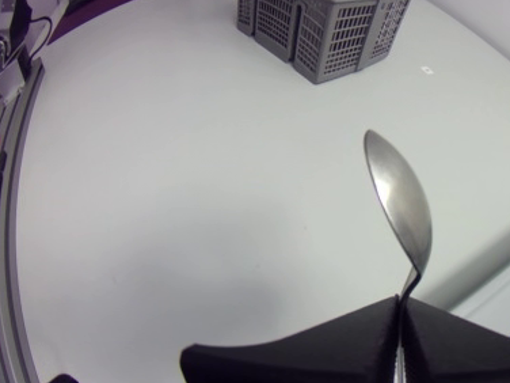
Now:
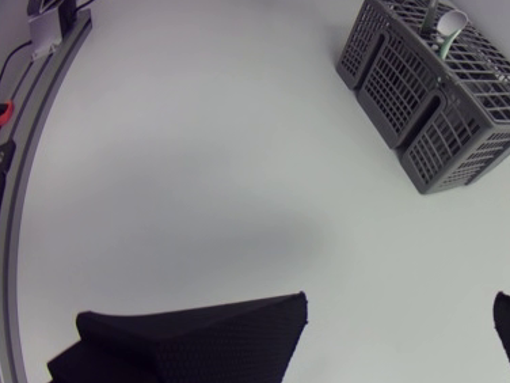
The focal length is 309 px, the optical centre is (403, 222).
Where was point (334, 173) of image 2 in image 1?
[240, 88]
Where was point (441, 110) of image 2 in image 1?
[304, 12]
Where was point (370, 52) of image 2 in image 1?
[253, 0]
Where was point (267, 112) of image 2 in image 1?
[187, 69]
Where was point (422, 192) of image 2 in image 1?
[314, 82]
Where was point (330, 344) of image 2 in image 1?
[242, 197]
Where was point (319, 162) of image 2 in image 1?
[228, 85]
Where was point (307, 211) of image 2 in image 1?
[220, 116]
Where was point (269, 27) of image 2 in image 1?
[182, 19]
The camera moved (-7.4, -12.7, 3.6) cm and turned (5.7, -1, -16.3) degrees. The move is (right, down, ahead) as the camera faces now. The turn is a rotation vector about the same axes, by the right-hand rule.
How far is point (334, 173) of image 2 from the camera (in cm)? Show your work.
Match in image 1: (240, 88)
Lens distortion: too large to triangulate
Estimated depth ≈ 28.6 cm
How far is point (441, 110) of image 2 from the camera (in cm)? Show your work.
Match in image 1: (304, 12)
Lens distortion: too large to triangulate
Estimated depth ≈ 26.1 cm
